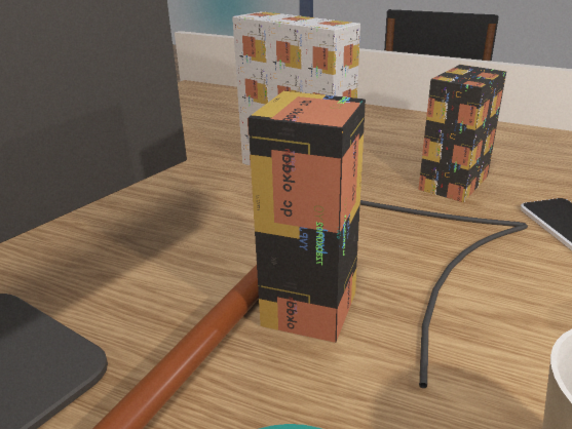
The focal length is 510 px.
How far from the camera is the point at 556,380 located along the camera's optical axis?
0.26m

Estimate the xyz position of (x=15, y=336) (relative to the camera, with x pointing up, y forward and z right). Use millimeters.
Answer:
(-100, 448, -222)

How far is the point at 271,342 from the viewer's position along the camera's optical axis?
17.41 inches

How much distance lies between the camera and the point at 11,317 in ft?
1.54

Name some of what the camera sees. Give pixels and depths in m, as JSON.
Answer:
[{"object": "box", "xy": [460, 130], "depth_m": 0.613}]

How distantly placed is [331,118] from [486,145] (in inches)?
15.19

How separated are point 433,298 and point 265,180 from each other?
0.684 feet

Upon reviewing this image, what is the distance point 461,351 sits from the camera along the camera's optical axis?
42.2 cm

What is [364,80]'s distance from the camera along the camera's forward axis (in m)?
1.01

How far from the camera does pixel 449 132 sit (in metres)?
0.62

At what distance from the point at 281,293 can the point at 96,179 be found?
18.7cm

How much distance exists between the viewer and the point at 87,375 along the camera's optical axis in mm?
406

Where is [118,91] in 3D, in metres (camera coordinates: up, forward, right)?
(0.105, 0.445, -0.141)

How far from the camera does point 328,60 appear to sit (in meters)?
0.61

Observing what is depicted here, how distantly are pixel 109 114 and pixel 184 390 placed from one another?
235 millimetres
